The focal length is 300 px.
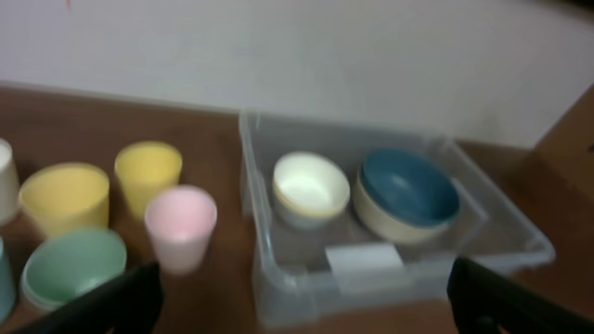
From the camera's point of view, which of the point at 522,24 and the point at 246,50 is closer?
the point at 246,50

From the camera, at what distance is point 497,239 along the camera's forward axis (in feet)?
1.491

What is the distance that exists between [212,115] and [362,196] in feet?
1.209

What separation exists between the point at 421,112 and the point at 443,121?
8.3 cm

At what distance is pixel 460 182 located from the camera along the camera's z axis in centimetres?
52.2

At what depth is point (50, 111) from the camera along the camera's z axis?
20.59 inches

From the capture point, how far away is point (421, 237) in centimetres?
45.8

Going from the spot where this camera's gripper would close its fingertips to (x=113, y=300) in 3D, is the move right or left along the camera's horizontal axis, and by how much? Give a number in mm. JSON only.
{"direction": "left", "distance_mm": 43}

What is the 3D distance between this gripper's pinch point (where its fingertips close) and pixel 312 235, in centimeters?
38.1

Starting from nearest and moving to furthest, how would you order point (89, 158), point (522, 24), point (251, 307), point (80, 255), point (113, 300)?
point (113, 300) → point (80, 255) → point (251, 307) → point (89, 158) → point (522, 24)

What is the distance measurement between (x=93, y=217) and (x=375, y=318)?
1.187ft

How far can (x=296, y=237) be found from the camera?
45.9 cm

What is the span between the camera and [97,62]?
54.4cm

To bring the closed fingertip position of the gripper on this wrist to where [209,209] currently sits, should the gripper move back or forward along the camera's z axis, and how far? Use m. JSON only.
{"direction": "forward", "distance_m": 0.265}

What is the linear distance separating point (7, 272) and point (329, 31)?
0.575 metres

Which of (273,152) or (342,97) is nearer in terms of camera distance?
(273,152)

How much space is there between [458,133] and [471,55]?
24.1 centimetres

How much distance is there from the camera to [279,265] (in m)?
0.414

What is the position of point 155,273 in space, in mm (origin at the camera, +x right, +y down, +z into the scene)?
(-44, 32, 92)

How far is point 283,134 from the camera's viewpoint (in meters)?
0.478

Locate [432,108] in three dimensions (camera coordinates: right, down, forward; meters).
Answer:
(0.342, -0.152, 0.768)

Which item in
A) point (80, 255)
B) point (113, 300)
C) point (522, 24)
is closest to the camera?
point (113, 300)

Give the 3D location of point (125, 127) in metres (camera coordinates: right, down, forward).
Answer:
(-0.315, -0.073, 0.543)

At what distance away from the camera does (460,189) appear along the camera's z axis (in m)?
0.514

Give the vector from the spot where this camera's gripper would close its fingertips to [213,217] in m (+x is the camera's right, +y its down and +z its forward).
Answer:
(-0.100, 0.025, 0.256)

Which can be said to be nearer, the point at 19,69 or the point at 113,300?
the point at 113,300

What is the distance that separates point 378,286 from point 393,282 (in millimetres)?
21
